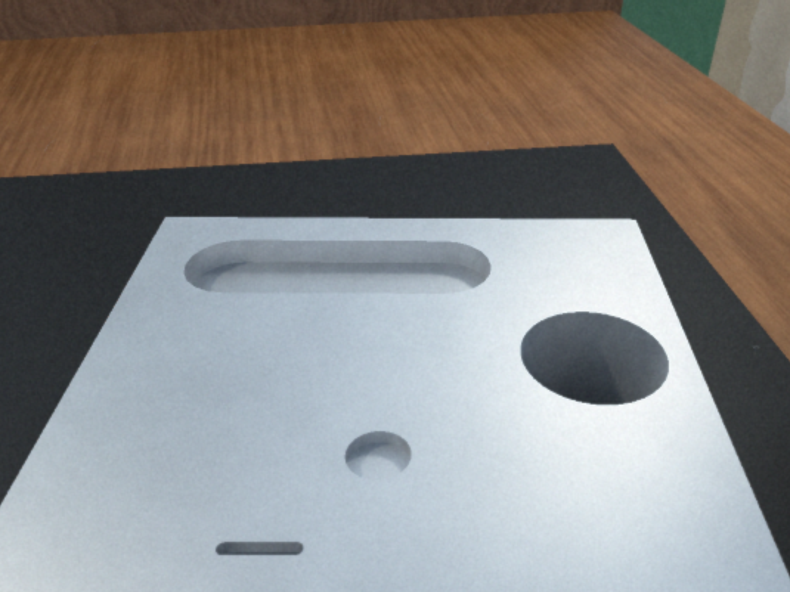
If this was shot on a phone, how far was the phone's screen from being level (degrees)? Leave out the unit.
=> 55
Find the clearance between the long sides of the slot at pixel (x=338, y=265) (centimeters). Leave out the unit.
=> 3.9
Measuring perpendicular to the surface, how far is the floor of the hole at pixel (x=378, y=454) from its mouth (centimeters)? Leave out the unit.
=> 0.5
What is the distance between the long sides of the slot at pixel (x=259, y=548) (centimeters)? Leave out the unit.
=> 0.4
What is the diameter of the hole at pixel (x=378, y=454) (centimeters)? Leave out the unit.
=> 1.9
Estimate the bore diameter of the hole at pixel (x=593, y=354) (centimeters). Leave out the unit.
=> 5.1
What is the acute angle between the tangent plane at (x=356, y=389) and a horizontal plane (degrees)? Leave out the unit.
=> 0
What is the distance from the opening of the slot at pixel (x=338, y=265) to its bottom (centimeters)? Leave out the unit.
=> 1.1
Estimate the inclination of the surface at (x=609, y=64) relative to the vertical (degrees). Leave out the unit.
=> 90
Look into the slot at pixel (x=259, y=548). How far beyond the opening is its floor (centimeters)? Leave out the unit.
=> 0.4
